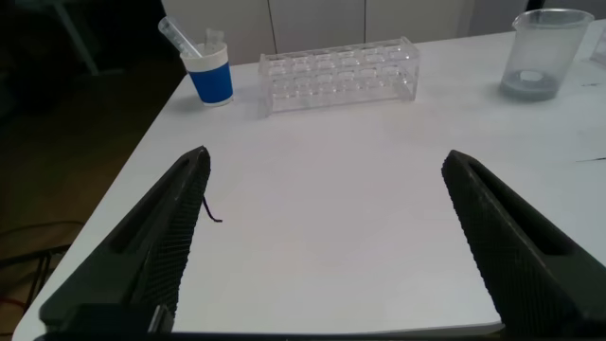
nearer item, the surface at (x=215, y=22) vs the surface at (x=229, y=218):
the surface at (x=229, y=218)
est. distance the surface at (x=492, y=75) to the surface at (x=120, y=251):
0.60 meters
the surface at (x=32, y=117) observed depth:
2.49 meters
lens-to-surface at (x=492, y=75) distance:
0.51 meters
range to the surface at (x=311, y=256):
0.29 meters
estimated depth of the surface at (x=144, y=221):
0.08 meters
